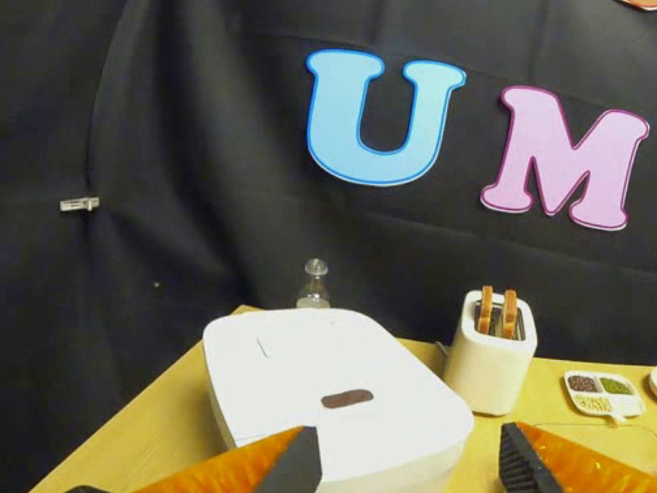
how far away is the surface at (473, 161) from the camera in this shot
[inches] About 30 in
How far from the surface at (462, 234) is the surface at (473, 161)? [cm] About 17 cm
